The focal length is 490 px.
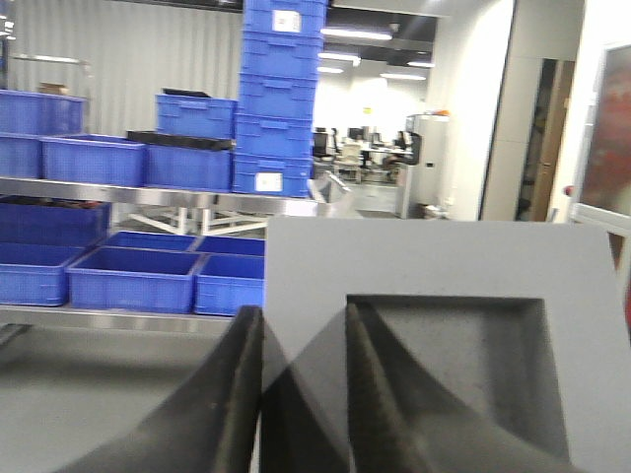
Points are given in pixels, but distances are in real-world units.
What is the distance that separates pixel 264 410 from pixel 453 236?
0.067 meters

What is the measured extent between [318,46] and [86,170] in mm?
968

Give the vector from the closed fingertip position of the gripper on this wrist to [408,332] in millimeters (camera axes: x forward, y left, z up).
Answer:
(9, -28, -1)

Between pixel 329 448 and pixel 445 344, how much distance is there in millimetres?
43

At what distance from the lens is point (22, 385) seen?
199.6 centimetres

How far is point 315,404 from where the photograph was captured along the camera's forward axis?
0.369ft

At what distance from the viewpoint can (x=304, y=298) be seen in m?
0.123

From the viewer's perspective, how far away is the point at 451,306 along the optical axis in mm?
134

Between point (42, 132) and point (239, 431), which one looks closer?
point (239, 431)

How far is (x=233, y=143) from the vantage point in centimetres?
195.2

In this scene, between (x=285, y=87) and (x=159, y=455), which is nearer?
(x=159, y=455)

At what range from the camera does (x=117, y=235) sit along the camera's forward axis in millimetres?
2299

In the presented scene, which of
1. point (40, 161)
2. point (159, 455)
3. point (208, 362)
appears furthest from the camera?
point (40, 161)

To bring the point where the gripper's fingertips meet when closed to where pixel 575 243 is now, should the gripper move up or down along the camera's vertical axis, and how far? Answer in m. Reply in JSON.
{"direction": "up", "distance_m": 0.022}

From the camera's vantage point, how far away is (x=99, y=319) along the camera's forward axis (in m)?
1.813

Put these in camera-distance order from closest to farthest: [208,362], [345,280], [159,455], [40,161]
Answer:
[159,455] → [208,362] → [345,280] → [40,161]

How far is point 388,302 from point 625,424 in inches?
2.66

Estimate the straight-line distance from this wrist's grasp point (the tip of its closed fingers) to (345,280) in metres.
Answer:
0.018

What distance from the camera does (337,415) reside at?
0.379ft

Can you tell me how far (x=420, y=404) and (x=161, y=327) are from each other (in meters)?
1.884

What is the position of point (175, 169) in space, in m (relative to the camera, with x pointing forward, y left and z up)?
(1.908, 0.502, 0.179)

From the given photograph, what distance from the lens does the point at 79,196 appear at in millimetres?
1720

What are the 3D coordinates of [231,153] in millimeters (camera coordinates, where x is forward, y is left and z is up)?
(1956, 290, 251)

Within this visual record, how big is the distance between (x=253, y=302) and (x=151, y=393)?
597 millimetres

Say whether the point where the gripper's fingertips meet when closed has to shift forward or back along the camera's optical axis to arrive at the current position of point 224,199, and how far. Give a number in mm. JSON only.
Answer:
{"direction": "forward", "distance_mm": 1638}

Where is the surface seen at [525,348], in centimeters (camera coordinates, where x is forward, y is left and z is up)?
(13.6, -6.1, -3.7)
